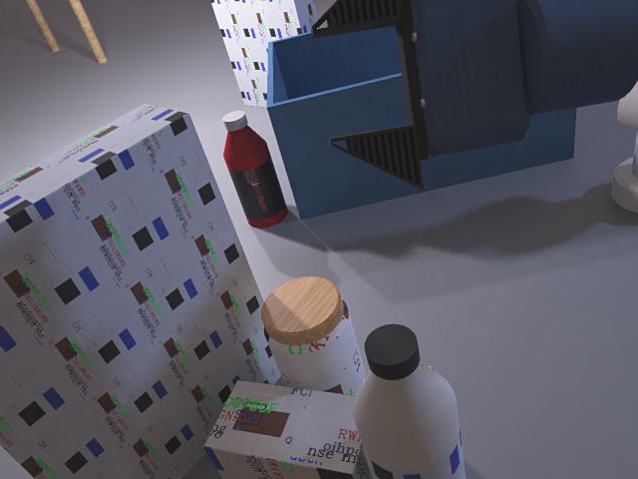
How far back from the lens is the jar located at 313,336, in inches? 16.5
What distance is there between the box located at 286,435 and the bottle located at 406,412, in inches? 5.3
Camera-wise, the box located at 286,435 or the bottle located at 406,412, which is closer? bottle
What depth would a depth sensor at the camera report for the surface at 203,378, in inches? 18.7
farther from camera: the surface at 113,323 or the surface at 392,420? surface at 113,323
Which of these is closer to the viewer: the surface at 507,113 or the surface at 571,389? surface at 507,113
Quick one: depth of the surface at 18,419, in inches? 14.2
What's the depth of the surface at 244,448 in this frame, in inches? 16.3
